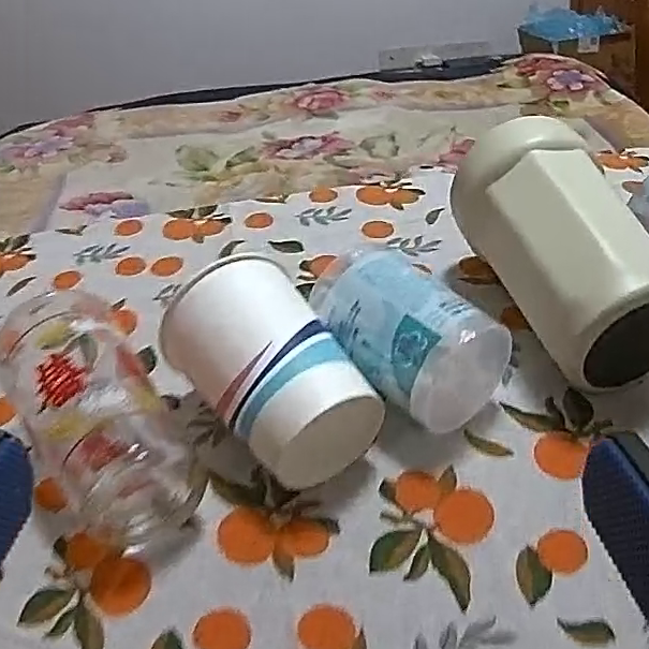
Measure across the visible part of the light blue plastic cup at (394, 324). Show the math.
Actual span ≈ 8.8 cm
Edge pixels: (336, 279), (490, 400)
Apparent span = √((490 - 336)² + (400 - 279)²) = 196 px
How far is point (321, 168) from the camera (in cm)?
110.6
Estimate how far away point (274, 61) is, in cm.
220.2
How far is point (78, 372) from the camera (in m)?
0.242
